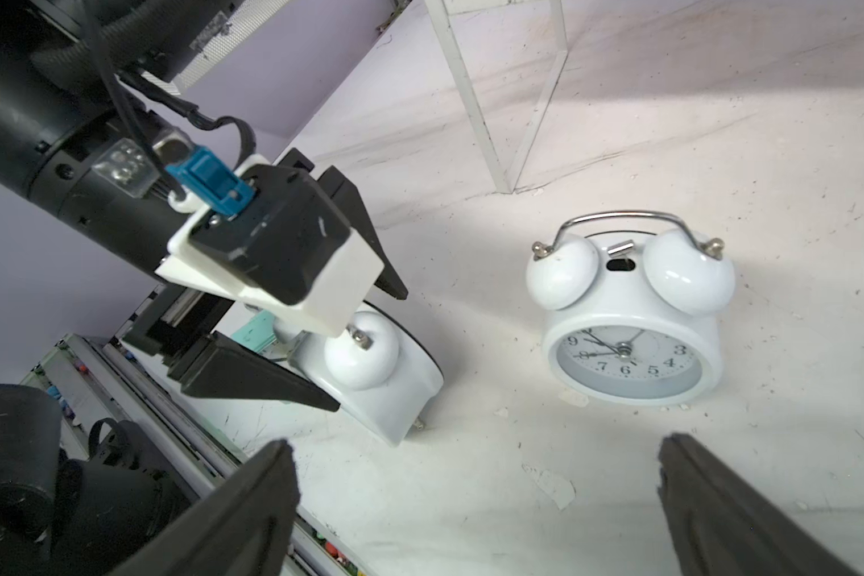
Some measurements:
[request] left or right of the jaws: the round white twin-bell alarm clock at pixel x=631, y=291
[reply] Going by the photo, right.
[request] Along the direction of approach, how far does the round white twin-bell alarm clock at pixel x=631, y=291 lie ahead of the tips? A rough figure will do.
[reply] Something like 8 cm.
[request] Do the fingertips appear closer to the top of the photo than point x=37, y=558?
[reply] Yes.
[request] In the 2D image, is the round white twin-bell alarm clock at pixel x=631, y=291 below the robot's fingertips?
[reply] No.
